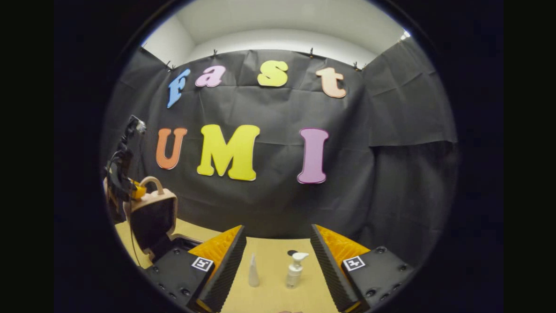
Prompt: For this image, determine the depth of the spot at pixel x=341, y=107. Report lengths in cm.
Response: ~80.3 centimetres

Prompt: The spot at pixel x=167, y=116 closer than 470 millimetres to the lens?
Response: no

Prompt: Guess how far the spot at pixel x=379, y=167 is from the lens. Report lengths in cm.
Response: ~81.1 centimetres

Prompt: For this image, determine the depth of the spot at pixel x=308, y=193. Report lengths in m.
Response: ~0.735 metres

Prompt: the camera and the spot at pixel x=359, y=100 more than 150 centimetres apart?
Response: no

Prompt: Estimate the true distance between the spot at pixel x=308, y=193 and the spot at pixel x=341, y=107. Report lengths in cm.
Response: ~61.2 centimetres

